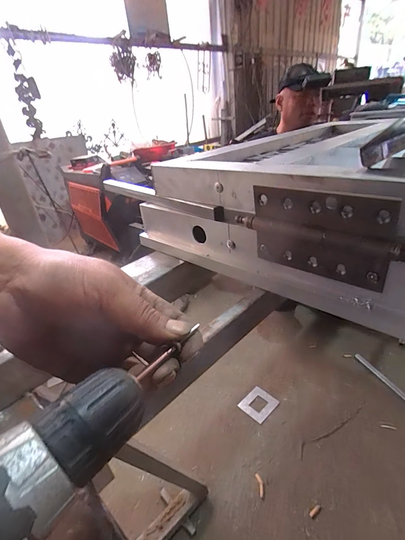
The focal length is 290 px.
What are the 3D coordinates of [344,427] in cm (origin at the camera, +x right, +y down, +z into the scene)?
(50.1, 55.5, 103.3)

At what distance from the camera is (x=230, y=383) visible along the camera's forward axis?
3.889ft

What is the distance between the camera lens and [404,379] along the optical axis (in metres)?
1.25

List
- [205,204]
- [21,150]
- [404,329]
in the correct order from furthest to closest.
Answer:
[21,150] → [205,204] → [404,329]

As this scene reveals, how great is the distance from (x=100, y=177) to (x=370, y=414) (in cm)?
221.0

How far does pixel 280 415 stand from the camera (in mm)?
1104

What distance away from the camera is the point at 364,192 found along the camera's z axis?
0.871 feet

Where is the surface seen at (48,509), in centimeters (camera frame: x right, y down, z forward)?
(-6.0, 9.3, 11.4)

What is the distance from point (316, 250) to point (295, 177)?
0.08m

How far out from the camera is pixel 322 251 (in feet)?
1.05

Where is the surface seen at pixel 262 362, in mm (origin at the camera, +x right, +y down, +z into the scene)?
(273, 416, 1325)

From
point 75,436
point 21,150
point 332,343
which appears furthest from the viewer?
point 21,150

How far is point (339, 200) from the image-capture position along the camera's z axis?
0.28m

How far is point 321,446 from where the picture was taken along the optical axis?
99.2cm

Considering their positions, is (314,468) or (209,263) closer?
(209,263)

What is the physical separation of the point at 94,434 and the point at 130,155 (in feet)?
8.66

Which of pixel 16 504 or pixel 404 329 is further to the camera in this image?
pixel 404 329

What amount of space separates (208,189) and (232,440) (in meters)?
0.95

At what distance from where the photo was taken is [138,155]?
2457 mm

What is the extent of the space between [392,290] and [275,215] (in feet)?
0.47

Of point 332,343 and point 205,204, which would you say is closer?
point 205,204

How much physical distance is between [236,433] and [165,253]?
83.8 cm

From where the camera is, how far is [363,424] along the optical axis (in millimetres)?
1024
